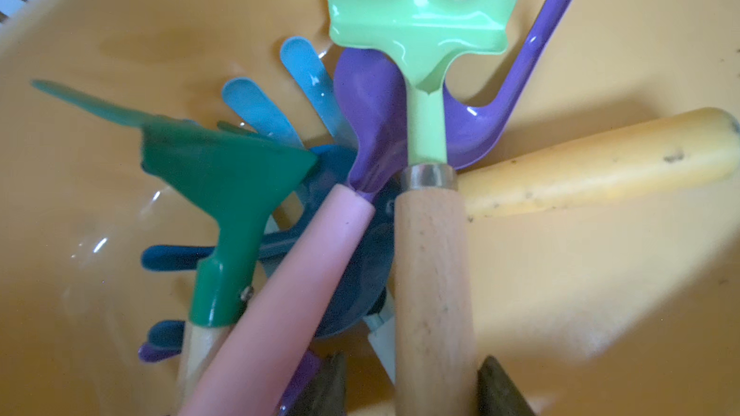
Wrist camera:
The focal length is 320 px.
**What distance is the light-green hand rake seen at (426,8) from the robot's fingertips?
A) 0.17m B) 0.12m**
B

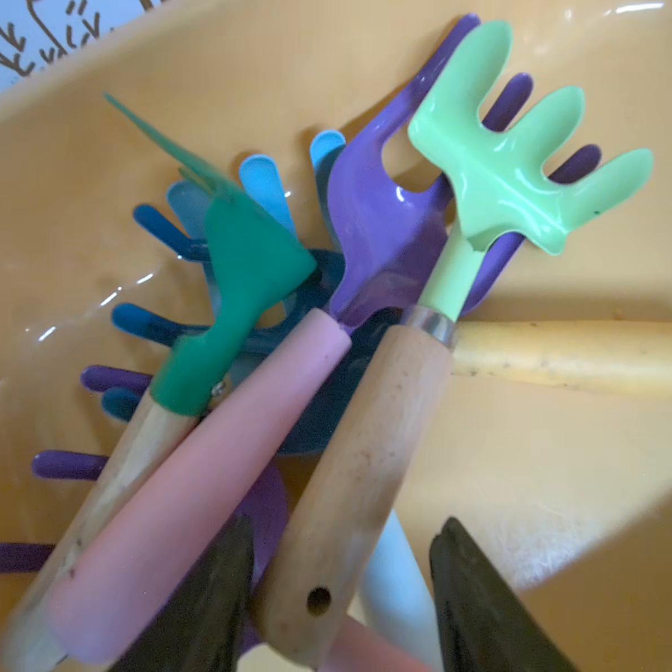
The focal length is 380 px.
**What distance is the box seen at (668,524) from the robot's fingertips?
A) 0.22m B) 0.40m C) 0.12m**
C

